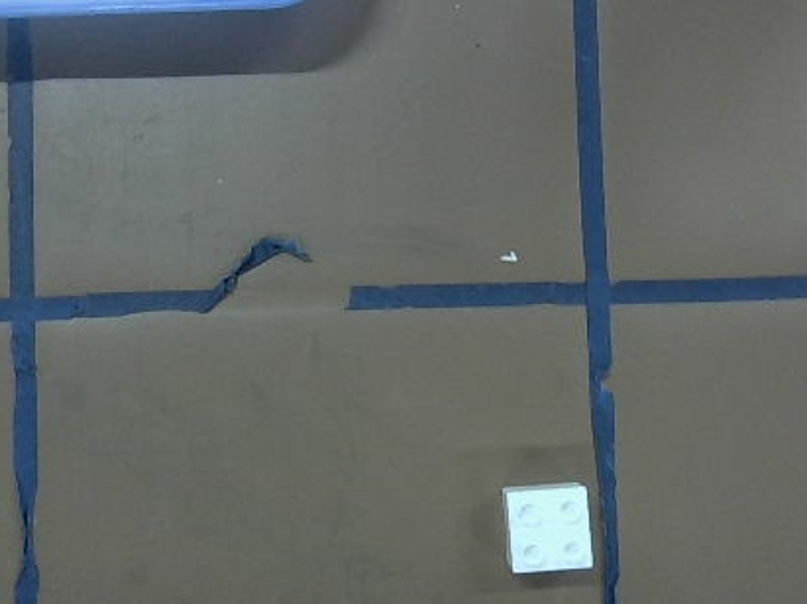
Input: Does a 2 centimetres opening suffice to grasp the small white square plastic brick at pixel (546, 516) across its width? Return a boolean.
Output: false
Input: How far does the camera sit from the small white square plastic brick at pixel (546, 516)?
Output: about 356 millimetres
